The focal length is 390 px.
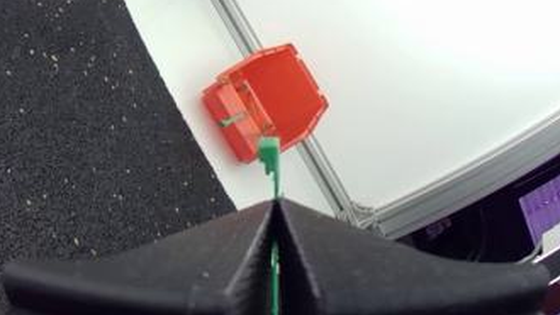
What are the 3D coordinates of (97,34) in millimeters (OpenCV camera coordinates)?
(-222, -143, 411)

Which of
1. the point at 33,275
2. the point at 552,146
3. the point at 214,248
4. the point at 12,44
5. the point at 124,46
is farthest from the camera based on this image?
the point at 552,146

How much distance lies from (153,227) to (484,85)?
2.306 feet

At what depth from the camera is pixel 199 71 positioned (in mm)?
621

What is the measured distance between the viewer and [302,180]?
80.0 centimetres

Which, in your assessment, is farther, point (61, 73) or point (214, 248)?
point (61, 73)

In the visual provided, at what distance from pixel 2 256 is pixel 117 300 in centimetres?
26.3

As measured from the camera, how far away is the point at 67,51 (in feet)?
1.170

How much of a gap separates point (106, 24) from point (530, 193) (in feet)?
9.263

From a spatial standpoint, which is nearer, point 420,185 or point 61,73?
point 61,73

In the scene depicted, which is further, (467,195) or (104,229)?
(467,195)

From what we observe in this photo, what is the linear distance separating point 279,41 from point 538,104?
0.606m

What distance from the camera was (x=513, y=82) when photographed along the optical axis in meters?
0.709

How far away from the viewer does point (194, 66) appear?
613 millimetres

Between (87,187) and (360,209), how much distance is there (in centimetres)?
66.0

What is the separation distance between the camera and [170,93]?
19.73 inches

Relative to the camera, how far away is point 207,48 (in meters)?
0.687

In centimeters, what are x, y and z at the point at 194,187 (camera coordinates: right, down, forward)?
(-10.4, 3.8, 46.2)

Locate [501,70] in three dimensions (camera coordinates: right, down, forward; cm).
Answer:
(47.5, -17.2, 71.0)

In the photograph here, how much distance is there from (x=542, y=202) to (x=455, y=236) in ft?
5.357

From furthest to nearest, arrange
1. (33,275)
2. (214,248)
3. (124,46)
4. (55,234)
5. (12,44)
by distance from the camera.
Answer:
(124,46), (12,44), (55,234), (214,248), (33,275)

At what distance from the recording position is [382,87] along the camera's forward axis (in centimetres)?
79.5

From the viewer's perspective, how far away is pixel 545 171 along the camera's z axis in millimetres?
2219
